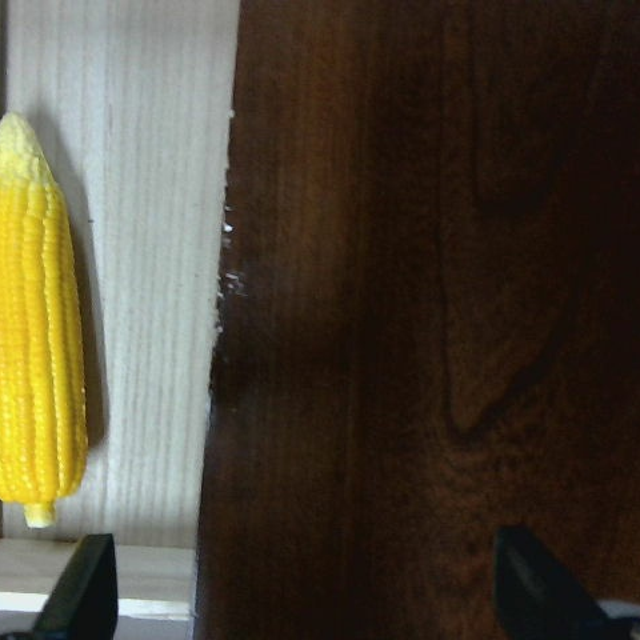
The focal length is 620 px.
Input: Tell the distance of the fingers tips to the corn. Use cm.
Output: 18.0 centimetres in a straight line.
